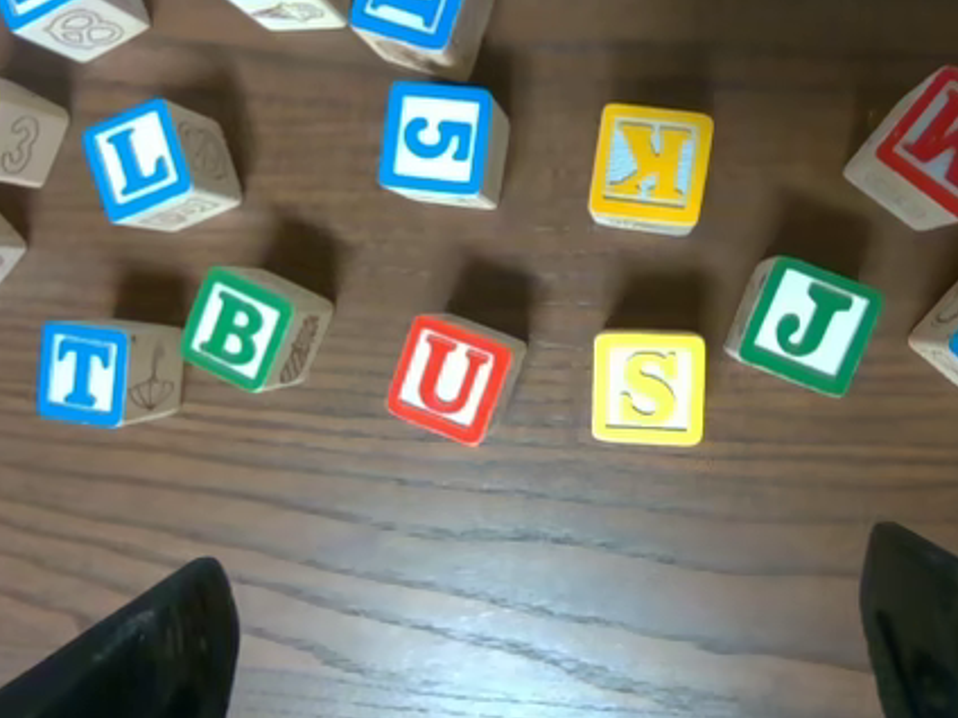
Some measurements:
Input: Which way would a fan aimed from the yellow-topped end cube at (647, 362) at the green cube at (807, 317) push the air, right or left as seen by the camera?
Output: right
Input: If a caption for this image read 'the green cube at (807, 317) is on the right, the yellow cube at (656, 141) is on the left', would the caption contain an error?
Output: no
